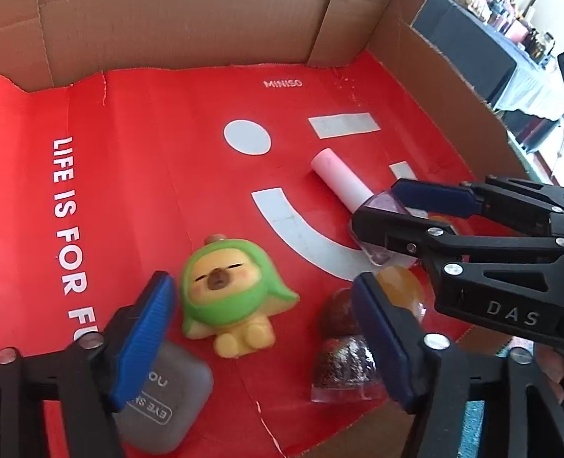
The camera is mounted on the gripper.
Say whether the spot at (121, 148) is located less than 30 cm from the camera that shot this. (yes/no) yes
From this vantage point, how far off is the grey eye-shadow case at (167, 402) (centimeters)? 10.0 cm
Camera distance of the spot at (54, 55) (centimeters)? 14.4 cm
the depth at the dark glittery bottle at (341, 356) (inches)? 4.9 in
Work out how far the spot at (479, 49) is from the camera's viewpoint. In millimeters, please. 776 mm
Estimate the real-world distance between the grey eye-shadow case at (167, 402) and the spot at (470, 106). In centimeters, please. 26.3 cm
